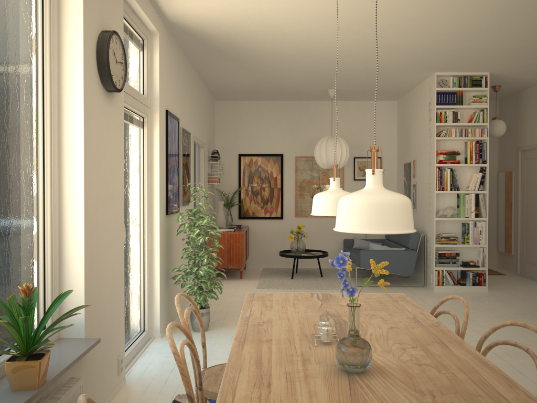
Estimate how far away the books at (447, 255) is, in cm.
628.6
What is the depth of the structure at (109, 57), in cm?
288.2
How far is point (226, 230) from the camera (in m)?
6.987
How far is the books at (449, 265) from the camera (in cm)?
630.1
